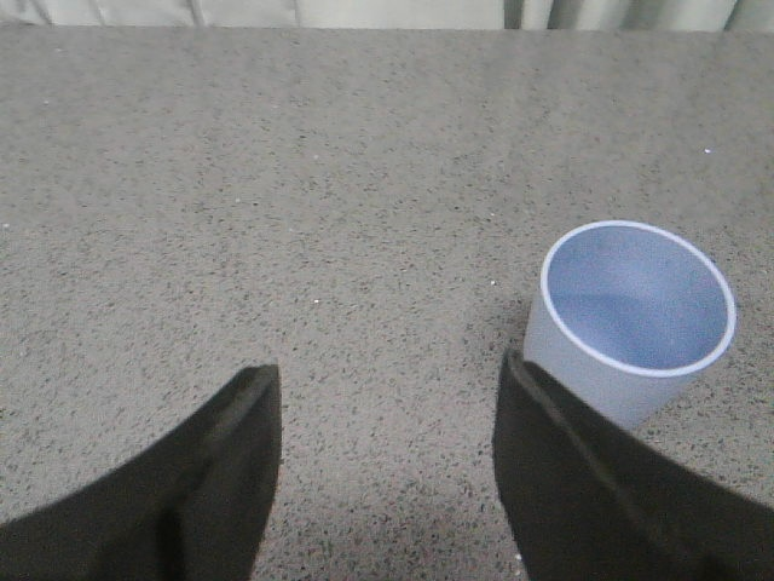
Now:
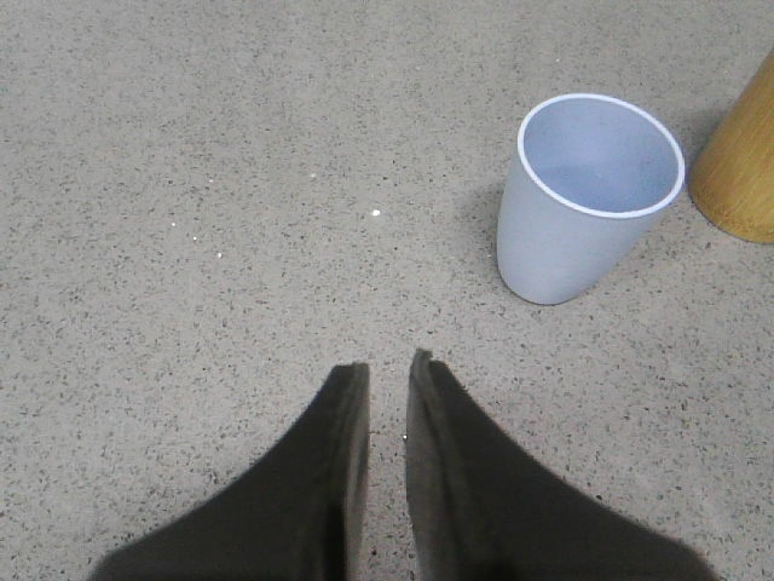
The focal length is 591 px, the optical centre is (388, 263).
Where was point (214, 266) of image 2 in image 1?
[488, 291]
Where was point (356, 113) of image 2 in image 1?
[637, 179]
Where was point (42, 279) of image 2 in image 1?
[340, 265]
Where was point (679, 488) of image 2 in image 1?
out of view
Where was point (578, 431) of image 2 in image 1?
out of view
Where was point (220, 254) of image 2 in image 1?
[494, 282]
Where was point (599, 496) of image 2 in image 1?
out of view
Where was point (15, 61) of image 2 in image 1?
[336, 81]
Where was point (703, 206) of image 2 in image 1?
out of view
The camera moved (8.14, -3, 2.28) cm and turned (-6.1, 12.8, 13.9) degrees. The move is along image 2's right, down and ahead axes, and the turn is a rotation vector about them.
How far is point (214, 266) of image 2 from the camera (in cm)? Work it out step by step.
Match in image 1: (488, 291)
Lens distortion: small
Corrected for the turn = (488, 291) rotated by (6.1, -12.8, -13.9) degrees = (352, 220)
Shift in x = 352 - 214 = 138 px
Pixels from centre = 352 - 388 = -36 px
Depth = (focal length × move right - pixels from centre × move ahead) / shift = (591 × 8.14 - (-36) × 2.28) / 138 = (4810.74 - (-82.08)) / 138 = 4892.82 / 138 = 35.5 cm
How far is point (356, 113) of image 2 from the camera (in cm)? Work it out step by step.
Match in image 1: (637, 179)
Lens distortion: small
Corrected for the turn = (637, 179) rotated by (6.1, -12.8, -13.9) degrees = (465, 81)
Shift in x = 465 - 356 = 109 px
Pixels from centre = 465 - 388 = 77 px
Depth = (focal length × move right - pixels from centre × move ahead) / shift = (591 × 8.14 - 77 × 2.28) / 109 = (4810.74 - 175.56) / 109 = 4635.18 / 109 = 42.5 cm
